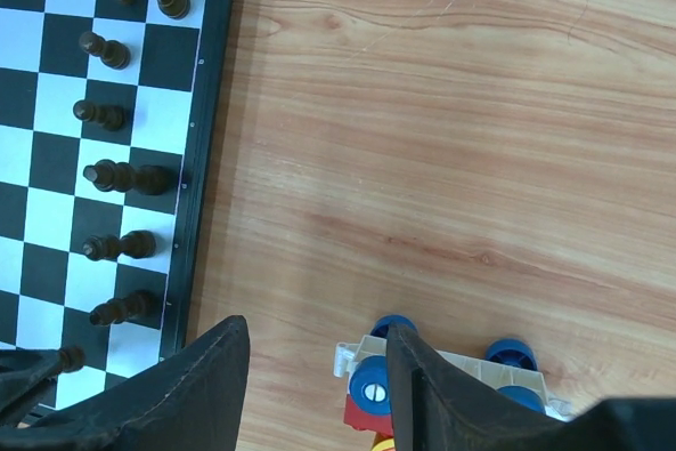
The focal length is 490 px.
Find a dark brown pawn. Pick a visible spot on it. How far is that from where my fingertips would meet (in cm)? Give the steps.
Where the fingertips would meet: at (315, 330), depth ≈ 14.9 cm
Dark brown pawn: at (103, 48), depth ≈ 26.9 cm
Ahead = object depth − fingertip depth = 26.9 − 14.9 = 12.0 cm
Right of the fingertips ≈ -12.3 cm
Down from the fingertips ≈ -14.1 cm
Distance = √(ahead² + right² + down²) = √(12.0² + (-12.3)² + (-14.1)²) = 22.2 cm
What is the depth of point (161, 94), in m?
0.284
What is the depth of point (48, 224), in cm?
31.0
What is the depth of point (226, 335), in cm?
12.7
